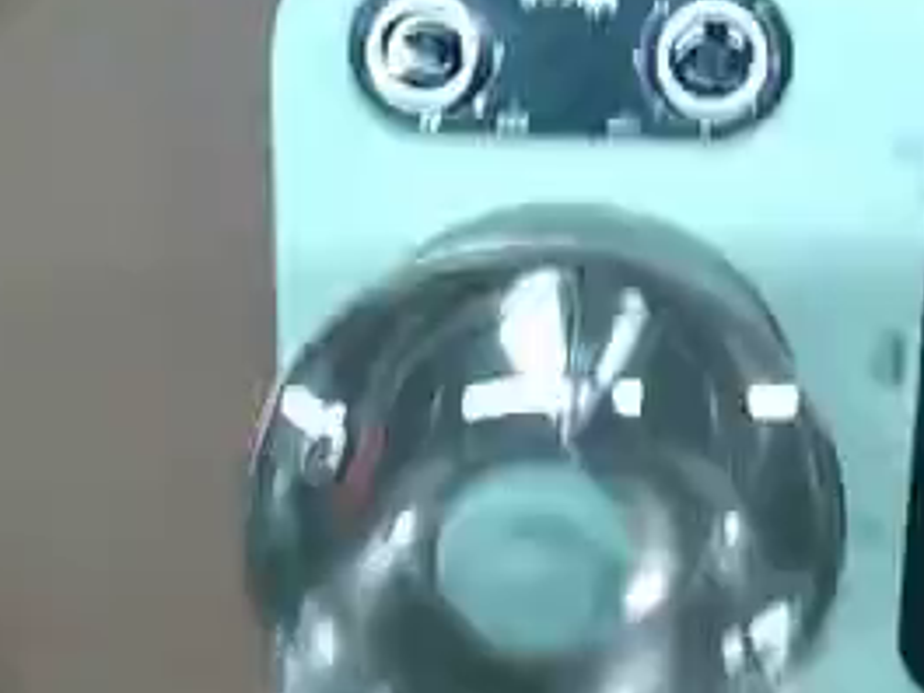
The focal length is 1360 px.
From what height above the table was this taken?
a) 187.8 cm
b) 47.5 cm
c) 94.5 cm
b)

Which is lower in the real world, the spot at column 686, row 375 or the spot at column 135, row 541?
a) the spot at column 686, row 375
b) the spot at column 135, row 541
b)

